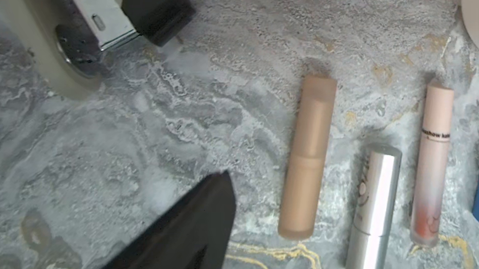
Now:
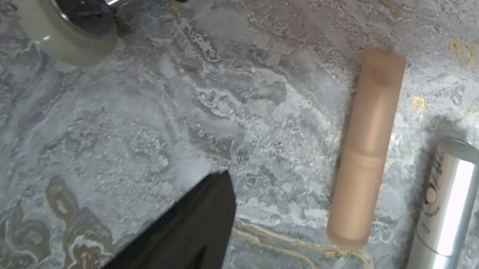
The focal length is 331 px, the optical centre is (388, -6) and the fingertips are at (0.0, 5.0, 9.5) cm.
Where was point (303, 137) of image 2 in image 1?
[257, 154]
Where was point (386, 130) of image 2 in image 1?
[324, 137]
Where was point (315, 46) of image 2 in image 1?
[266, 77]
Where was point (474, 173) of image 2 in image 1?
[395, 163]
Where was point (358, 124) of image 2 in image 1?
[302, 134]
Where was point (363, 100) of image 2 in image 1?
[305, 115]
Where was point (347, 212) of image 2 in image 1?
[294, 208]
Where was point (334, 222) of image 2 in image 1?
[284, 219]
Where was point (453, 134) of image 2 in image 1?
[380, 140]
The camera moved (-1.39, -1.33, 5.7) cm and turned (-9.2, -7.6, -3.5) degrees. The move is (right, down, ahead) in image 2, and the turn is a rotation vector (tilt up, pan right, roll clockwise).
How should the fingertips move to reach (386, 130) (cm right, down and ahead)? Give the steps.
In image 1: (324, 137)
Lens distortion: small
Corrected for the turn = (324, 137) rotated by (9.2, 7.6, 3.5) degrees = (364, 73)
Shift in y = 73 - 130 = -57 px
Pixels from centre = 73 - (-6) = 79 px
Depth = (focal length * move down - pixels from centre * move ahead) / shift = (331 * (-1.33) - 79 * 5.7) / (-57) = (-440.23 - 450.3) / (-57) = -890.53 / (-57) = 15.6 cm
Right of the camera: about -0.1 cm
Down from the camera: about 6.0 cm
From the fingertips = (right, down, depth) - fingertips = (-0.1, 6.0, 15.6) - (0.0, 5.0, 9.5) = (-0.1, 1.0, 6.1) cm
Is that point where the fingertips would close? no
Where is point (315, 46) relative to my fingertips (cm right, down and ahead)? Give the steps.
In image 1: (266, 77)
Lens distortion: small, but non-square pixels can throw off triangulation
Estimated depth: about 15.7 cm
Right of the camera: about -3.4 cm
Down from the camera: about 2.3 cm
From the fingertips = (right, down, depth) - fingertips = (-3.4, 2.3, 15.7) - (0.0, 5.0, 9.5) = (-3.4, -2.7, 6.2) cm
Is that point where the fingertips would close? no
